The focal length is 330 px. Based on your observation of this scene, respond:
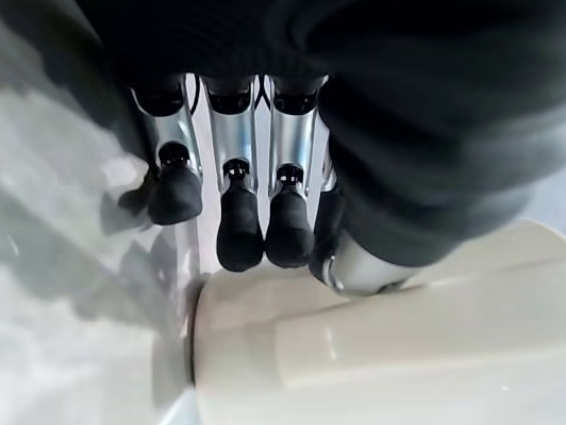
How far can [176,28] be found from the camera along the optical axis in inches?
2.85

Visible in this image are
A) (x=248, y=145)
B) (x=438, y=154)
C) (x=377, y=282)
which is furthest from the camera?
(x=248, y=145)

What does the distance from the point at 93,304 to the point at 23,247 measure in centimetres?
2.9

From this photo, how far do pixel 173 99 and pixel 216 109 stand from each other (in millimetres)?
16

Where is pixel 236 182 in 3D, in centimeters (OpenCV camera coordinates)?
(-2.1, -1.3, 15.2)

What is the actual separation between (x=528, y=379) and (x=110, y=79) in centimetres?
18.6

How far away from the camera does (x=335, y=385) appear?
14.0 centimetres

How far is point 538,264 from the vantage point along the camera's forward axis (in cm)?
13.6

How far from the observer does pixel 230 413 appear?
0.153m

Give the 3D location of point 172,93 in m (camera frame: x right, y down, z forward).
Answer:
(-0.039, -0.042, 0.116)

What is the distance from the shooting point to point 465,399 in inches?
5.24

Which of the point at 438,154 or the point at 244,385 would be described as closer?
the point at 438,154

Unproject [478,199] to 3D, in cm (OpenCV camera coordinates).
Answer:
(3.9, -0.2, 6.8)

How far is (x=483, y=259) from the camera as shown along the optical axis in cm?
14.8

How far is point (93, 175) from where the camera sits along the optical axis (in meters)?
0.097

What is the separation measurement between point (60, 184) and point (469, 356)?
0.149 m

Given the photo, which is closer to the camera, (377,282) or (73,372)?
(73,372)

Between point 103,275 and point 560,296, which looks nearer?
point 103,275

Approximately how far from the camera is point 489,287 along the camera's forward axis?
13.5 cm

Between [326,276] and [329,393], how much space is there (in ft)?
0.180

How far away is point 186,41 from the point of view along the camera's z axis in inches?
2.98

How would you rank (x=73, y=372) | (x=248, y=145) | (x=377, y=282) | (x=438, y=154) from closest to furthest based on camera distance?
(x=438, y=154), (x=73, y=372), (x=377, y=282), (x=248, y=145)

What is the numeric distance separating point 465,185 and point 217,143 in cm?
10.3
